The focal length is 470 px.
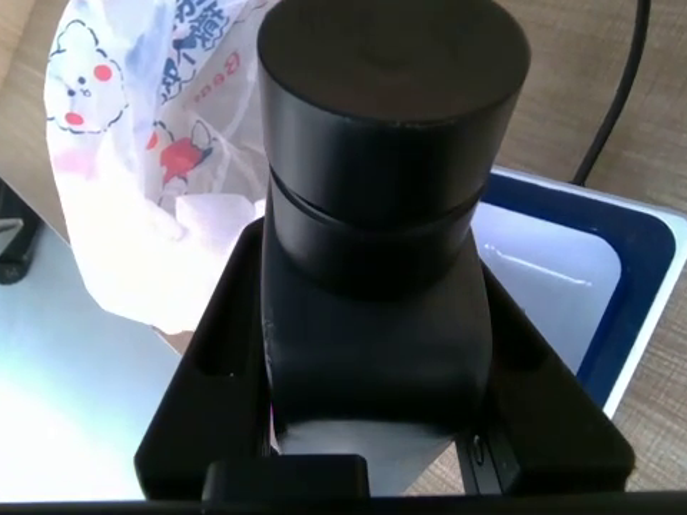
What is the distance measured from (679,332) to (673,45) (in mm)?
133

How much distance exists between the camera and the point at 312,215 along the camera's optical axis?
0.218 feet

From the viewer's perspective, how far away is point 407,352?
0.074 m

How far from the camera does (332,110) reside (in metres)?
0.053

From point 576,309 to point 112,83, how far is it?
1.066ft

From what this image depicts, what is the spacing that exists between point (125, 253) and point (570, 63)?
0.283m

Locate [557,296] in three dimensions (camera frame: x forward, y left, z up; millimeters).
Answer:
(216, -95, -17)

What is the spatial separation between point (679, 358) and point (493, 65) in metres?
0.214

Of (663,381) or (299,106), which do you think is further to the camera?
(663,381)

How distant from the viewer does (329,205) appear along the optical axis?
64 millimetres

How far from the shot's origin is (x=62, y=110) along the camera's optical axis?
0.296 metres

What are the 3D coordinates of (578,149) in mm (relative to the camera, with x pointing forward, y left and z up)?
(247, -119, 55)

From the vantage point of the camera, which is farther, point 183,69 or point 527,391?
point 183,69

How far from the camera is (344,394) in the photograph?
0.075m

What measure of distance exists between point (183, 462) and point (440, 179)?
0.053 metres

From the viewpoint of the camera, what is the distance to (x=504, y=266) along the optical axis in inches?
9.00

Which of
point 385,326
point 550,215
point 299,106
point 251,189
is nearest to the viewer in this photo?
point 299,106

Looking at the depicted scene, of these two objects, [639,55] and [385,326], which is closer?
[385,326]

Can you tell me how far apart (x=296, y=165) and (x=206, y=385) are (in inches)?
1.60

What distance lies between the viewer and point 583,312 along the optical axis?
208 millimetres

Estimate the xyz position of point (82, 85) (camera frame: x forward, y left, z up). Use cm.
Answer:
(30.8, 18.1, 12.0)

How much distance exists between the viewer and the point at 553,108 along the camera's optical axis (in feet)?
0.832

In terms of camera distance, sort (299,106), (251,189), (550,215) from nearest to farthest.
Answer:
(299,106) → (550,215) → (251,189)
